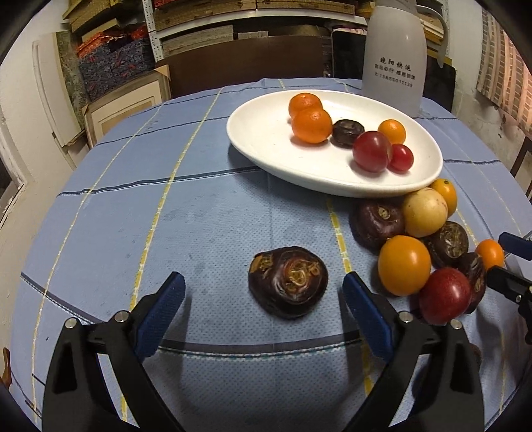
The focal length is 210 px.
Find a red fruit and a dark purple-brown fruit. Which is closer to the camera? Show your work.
Red fruit: pixel (372, 147), depth ≈ 15.4 cm
Dark purple-brown fruit: pixel (287, 279), depth ≈ 10.4 cm
Compare the depths: 10.4 < 15.4
Answer: dark purple-brown fruit
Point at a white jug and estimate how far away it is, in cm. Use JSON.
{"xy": [394, 72], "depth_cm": 24.4}
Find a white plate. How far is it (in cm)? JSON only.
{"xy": [259, 129], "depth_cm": 24.0}
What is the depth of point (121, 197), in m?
0.20
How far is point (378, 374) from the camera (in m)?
0.08
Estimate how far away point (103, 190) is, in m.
0.22
